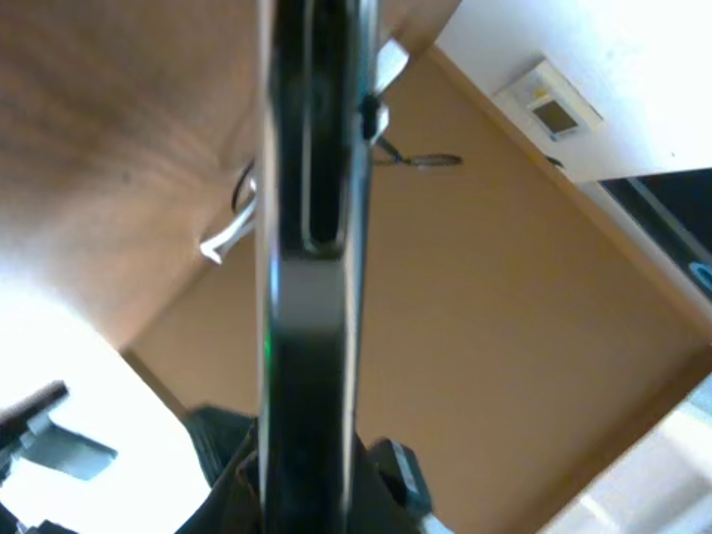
point (387, 174) depth value (meters) ... 0.926
3D distance between point (638, 463) and point (574, 389) (meters) ... 1.785
camera distance point (638, 463) minus point (574, 389) (meters) ... 1.387
point (614, 230) z distance from camera (meters) ... 0.968
camera-to-point (457, 405) distance (meters) ... 0.945
straight-line distance point (387, 174) to point (623, 390) (meters) ... 0.621
point (491, 417) z-depth (meters) ... 0.952
direct distance point (491, 417)–point (457, 405) (meters) ... 0.070
